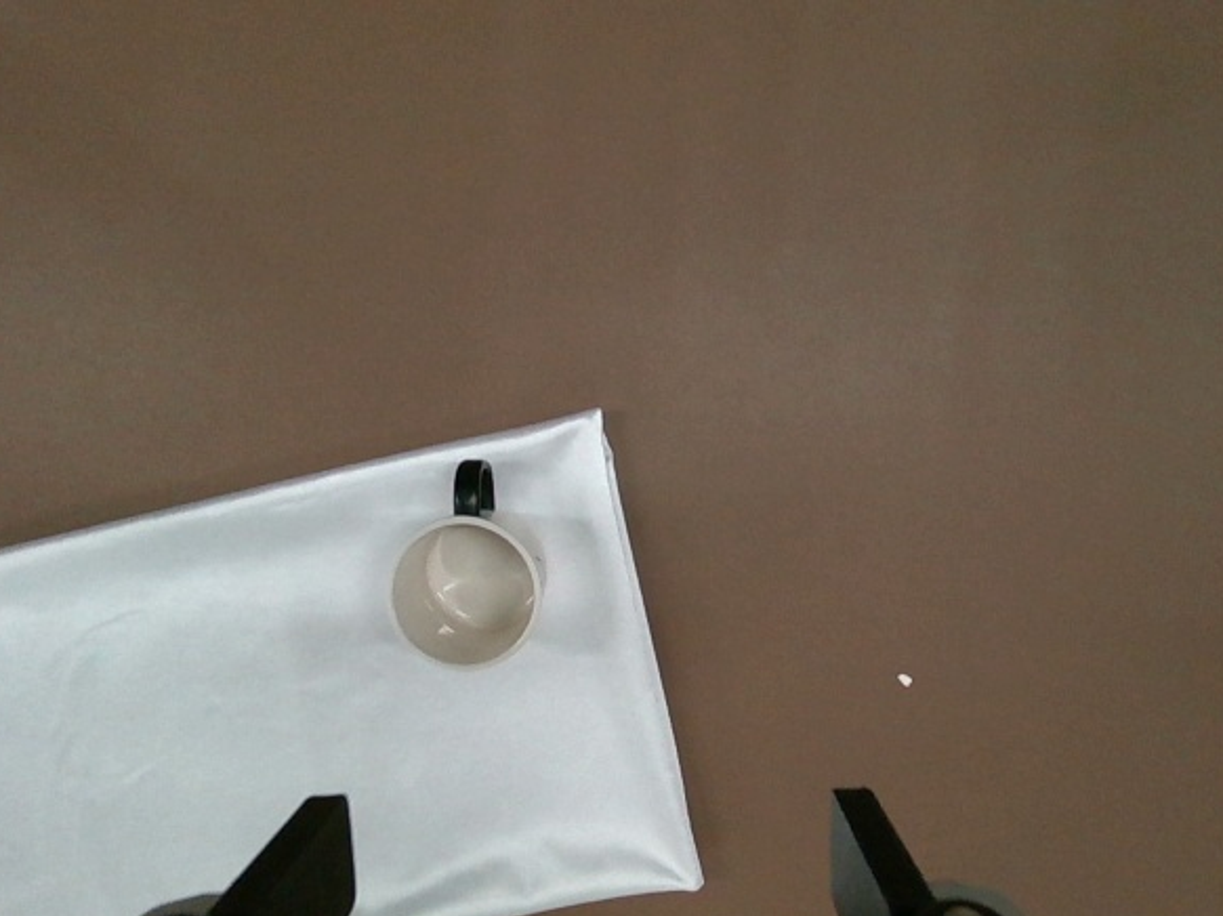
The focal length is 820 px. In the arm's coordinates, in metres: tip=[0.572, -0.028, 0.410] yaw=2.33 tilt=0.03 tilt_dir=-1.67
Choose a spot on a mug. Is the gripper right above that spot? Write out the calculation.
Mug: pixel (467, 587)
Where the gripper would land: (640, 538)
Gap right in the picture ≈ -0.122 m
Gap up in the picture ≈ -0.031 m
Picture right, in the arm's axes = (cos(yaw), sin(yaw)) = (cos(2.33), sin(2.33)) = (-0.688, 0.725)
Picture up, in the arm's axes = (-sin(yaw), cos(yaw)) = (-0.725, -0.688)
Move = gap right · picture right + gap up · picture up = -0.122 · (-0.688, 0.725) + (-0.031) · (-0.725, -0.688) = (0.106, -0.067) m
Target = tip + move = (0.572, -0.028) + (0.106, -0.067) = (0.678, -0.095) m
Distance to move = √(0.106² + (-0.067)²) = 0.125 m
Lined up (within 0.02 m)? 0.125 ≥ 0.02, so no
